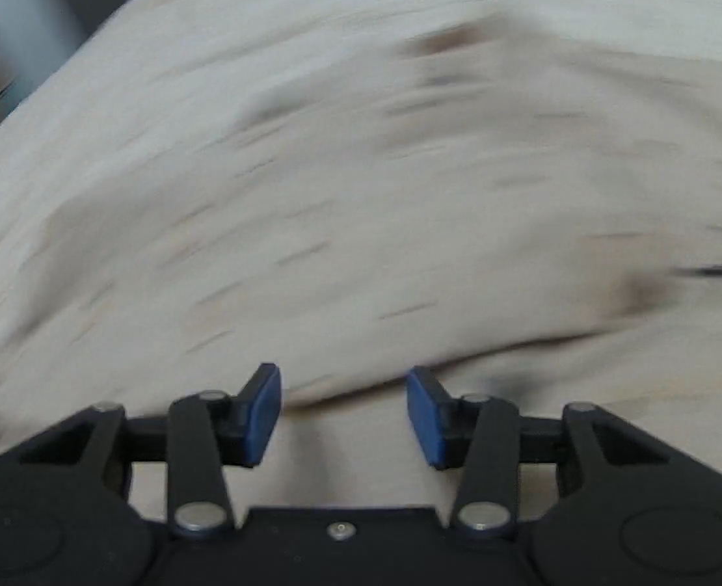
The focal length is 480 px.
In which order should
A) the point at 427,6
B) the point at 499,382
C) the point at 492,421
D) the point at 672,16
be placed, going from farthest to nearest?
the point at 427,6
the point at 672,16
the point at 499,382
the point at 492,421

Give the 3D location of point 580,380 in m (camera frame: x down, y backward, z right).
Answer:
(0.030, -0.149, 0.074)

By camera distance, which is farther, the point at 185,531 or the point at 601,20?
the point at 601,20

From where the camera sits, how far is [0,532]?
4.4 centimetres

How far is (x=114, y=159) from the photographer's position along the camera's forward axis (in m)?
0.355

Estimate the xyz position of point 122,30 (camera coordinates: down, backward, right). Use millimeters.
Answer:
(-452, -673, -411)

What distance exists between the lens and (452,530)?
0.187ft

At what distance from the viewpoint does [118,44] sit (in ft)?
2.010

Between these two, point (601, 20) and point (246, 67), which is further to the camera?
point (246, 67)

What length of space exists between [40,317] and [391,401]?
0.228 metres

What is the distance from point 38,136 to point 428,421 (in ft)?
1.968

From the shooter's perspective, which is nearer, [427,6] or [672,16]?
[672,16]

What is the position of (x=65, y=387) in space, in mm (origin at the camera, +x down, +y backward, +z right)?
(51, -214, -152)

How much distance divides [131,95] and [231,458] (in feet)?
1.568

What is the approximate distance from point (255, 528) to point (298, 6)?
1.774 ft

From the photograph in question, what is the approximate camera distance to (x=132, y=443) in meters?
0.085

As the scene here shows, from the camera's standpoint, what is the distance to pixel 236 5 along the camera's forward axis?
1.765ft

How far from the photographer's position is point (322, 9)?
443mm

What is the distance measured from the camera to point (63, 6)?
162.7 centimetres

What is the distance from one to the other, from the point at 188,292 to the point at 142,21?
2.264 feet

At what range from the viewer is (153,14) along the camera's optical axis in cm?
66.2

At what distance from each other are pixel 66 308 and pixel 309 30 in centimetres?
33.1

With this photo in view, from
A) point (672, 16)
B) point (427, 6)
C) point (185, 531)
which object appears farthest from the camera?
point (427, 6)
